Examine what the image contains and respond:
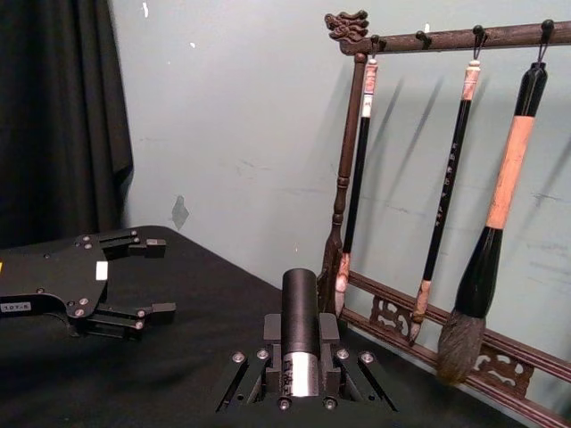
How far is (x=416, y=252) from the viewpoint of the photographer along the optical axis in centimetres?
38.7

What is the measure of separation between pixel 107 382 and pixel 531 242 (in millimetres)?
418

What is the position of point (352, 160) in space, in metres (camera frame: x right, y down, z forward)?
(0.075, -0.059, 0.381)

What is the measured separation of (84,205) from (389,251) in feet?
2.421

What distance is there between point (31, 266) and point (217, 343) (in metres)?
0.217

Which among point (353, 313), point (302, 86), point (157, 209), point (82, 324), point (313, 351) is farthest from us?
point (157, 209)

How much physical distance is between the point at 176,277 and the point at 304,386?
467 mm

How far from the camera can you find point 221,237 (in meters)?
0.650

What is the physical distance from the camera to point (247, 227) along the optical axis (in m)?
0.593

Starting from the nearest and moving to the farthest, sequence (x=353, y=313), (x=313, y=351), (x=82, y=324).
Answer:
1. (x=313, y=351)
2. (x=82, y=324)
3. (x=353, y=313)

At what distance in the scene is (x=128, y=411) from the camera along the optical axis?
1.025 ft

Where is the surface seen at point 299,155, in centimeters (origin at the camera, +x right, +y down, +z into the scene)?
(2.2, -8.2, 49.0)

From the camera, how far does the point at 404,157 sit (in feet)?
1.249

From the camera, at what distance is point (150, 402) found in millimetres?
323

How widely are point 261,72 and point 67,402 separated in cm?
45.9

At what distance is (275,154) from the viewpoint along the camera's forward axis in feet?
1.713

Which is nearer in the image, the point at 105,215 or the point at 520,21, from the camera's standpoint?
the point at 520,21

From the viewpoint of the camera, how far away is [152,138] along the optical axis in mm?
786

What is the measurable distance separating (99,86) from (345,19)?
67.4cm

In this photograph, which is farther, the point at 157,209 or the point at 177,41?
the point at 157,209

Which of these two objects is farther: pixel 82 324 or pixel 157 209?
pixel 157 209

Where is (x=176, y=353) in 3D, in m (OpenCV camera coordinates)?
(-0.120, 0.156, 0.391)

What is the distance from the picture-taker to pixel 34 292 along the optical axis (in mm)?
252
